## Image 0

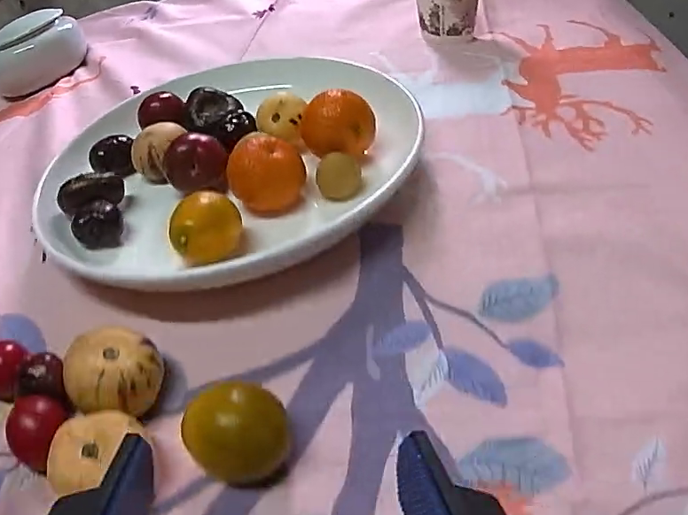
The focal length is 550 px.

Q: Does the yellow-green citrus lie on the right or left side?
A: left
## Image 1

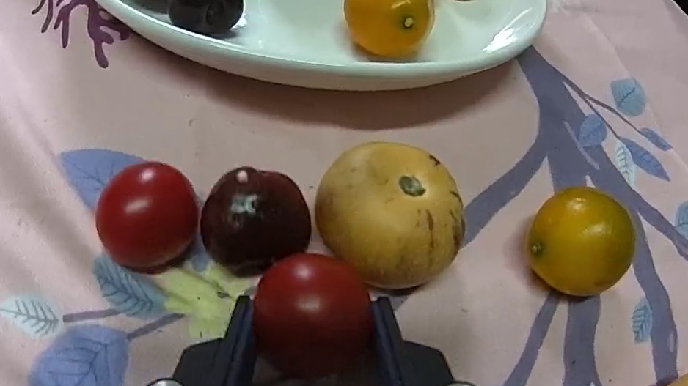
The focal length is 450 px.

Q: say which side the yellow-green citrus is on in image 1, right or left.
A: right
